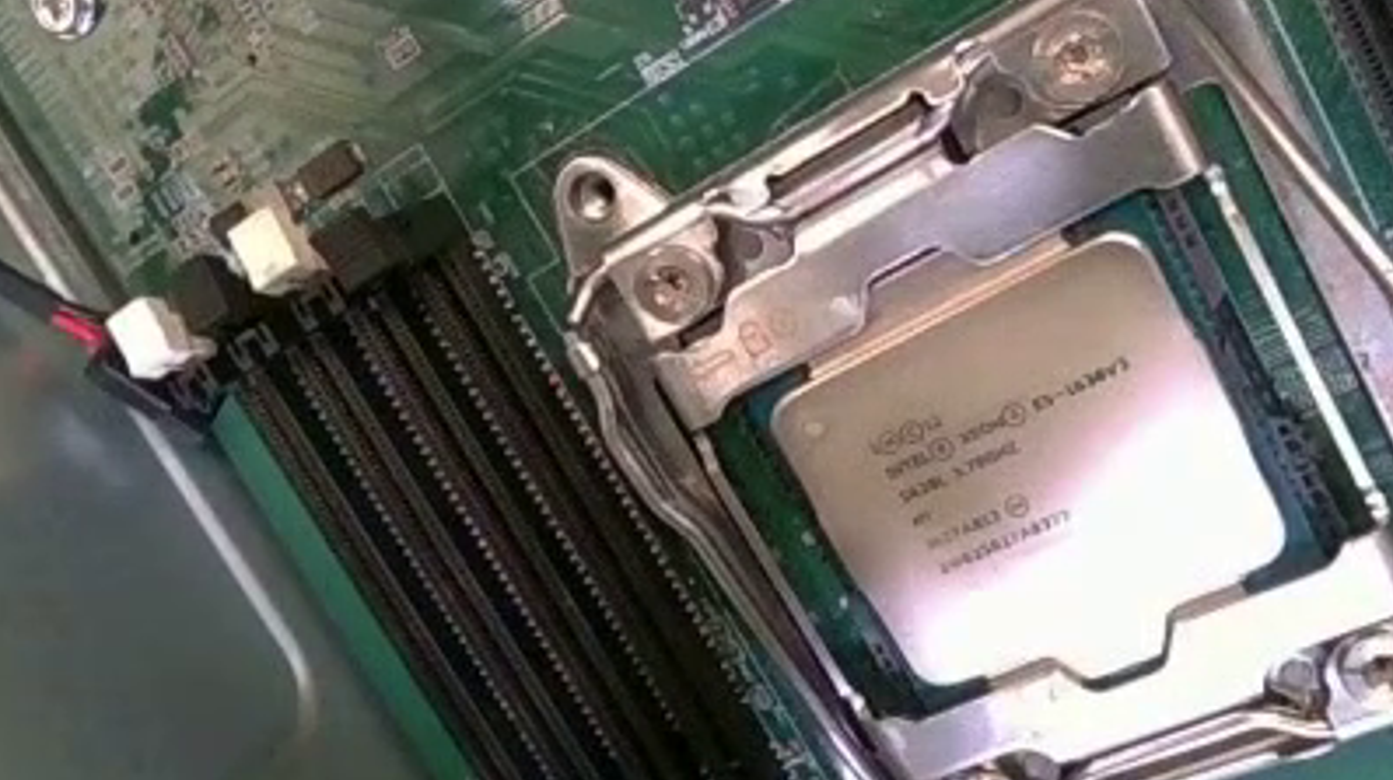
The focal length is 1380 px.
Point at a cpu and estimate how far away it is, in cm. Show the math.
Pixel: (1055, 498)
Edge pixels: (855, 587), (1222, 390)
Size in the image = sqrt((1222 - 855)^2 + (587 - 390)^2) = 417 px
Real size: about 4.3 cm
Distance from the camera = focal length * real size / size in the image = 1380 * 4.3 / 417 = 14.2 cm
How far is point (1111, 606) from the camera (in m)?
0.147
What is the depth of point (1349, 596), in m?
0.139
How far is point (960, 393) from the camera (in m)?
0.144
